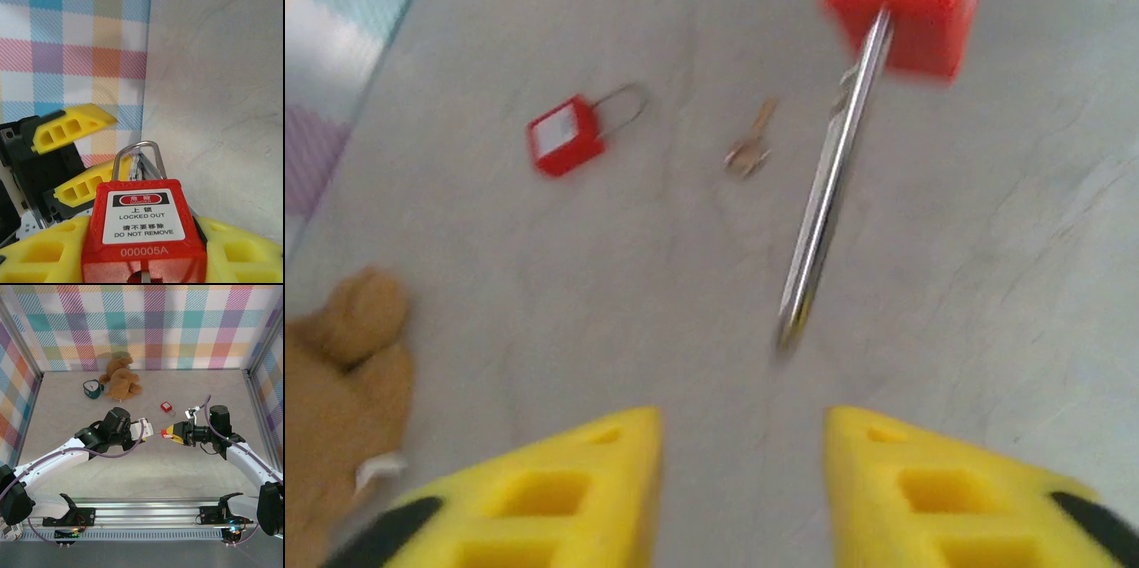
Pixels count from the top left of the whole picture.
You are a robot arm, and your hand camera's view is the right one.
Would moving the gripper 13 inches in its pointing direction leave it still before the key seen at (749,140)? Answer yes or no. no
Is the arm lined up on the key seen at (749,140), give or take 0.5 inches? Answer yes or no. no
